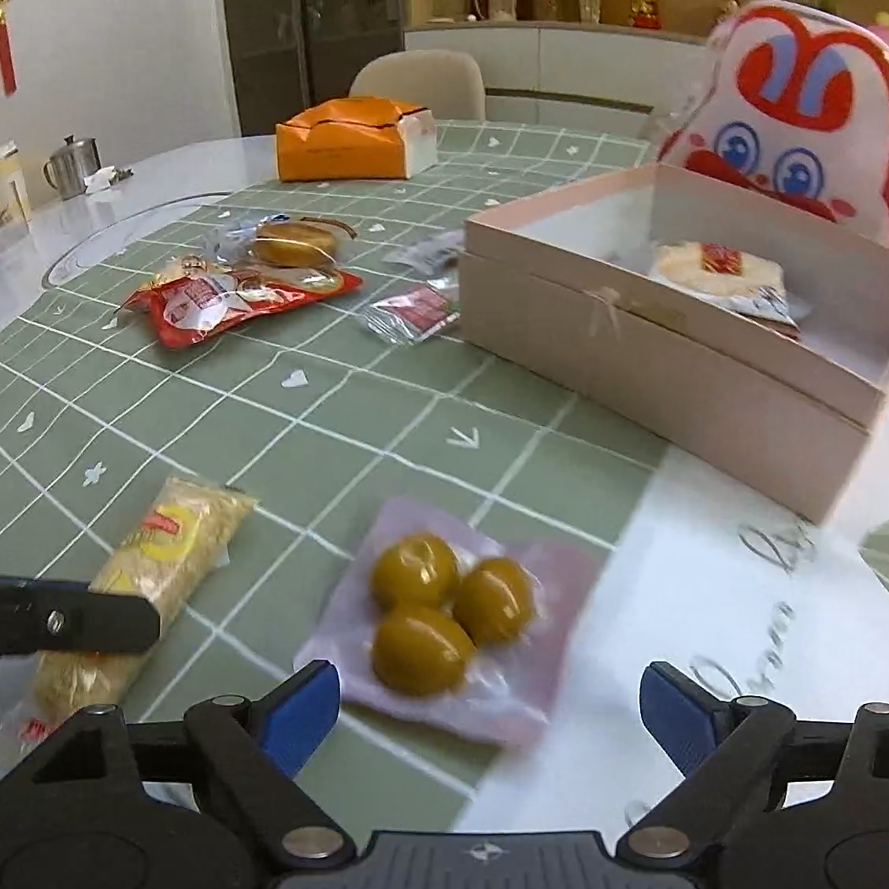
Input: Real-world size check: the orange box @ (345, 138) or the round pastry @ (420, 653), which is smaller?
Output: round pastry
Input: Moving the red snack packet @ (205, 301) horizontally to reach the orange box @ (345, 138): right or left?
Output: right
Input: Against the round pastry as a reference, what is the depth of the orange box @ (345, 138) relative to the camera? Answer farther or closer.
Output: farther
